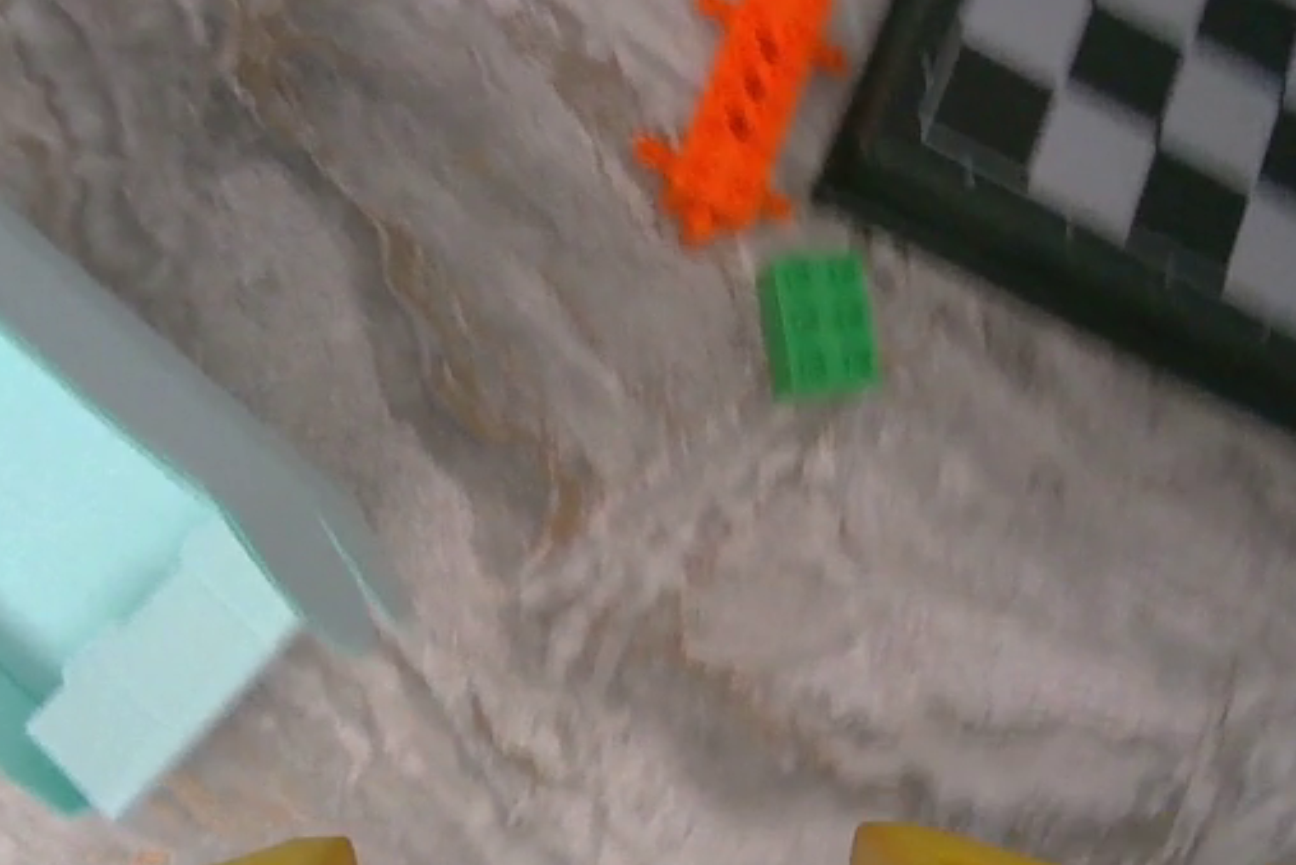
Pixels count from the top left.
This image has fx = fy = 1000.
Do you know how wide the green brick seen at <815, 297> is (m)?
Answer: I'd estimate 0.036 m.
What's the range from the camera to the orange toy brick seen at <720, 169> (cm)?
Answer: That's 33.8 cm.
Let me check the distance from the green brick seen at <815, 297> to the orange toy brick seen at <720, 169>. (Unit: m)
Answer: 0.054 m
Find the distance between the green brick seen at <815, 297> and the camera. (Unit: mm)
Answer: Its depth is about 338 mm.
